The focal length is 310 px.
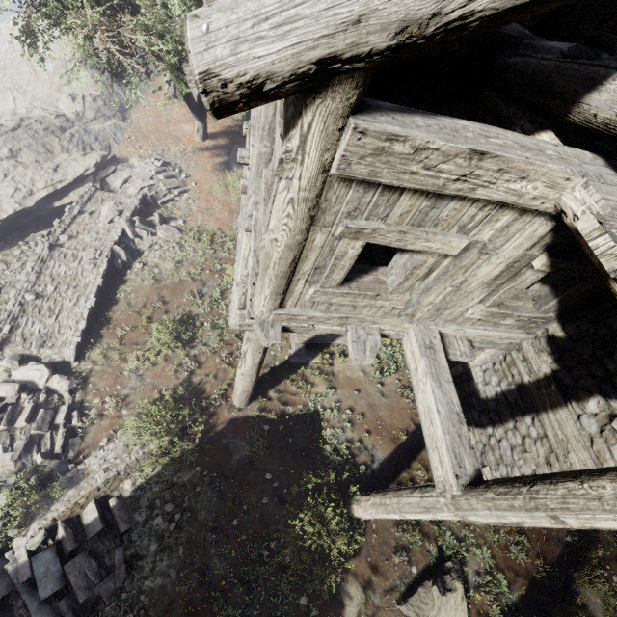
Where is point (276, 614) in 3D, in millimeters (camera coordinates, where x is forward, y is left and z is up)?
(5703, 597, -5659)

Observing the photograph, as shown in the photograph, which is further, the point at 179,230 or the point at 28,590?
the point at 179,230

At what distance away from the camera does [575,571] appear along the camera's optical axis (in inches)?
254

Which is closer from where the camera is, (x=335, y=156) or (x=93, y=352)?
(x=335, y=156)

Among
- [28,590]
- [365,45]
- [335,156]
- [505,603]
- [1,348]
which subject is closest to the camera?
[365,45]

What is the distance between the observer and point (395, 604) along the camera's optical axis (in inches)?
230

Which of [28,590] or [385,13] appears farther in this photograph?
[28,590]

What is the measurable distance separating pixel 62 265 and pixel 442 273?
10.8m

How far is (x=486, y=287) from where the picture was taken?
3990 millimetres

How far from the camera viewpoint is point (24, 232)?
35.5 ft

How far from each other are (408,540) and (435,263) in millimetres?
6077

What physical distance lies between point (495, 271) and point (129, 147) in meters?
16.9

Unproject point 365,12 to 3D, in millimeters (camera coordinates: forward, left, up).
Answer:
(1570, -292, 1509)

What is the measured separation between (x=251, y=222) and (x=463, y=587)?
25.8 ft

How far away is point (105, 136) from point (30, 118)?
2631 millimetres

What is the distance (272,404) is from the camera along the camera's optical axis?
785cm

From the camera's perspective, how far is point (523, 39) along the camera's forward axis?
3.44m

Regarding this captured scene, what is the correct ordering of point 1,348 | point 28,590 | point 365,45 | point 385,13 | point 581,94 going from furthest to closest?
point 1,348, point 28,590, point 581,94, point 365,45, point 385,13

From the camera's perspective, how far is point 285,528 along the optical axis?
245 inches

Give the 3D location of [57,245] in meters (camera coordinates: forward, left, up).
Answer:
(9.81, 7.99, 2.01)

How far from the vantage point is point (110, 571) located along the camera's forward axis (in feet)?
19.5

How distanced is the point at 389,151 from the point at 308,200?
753 mm

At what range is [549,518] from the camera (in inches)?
108
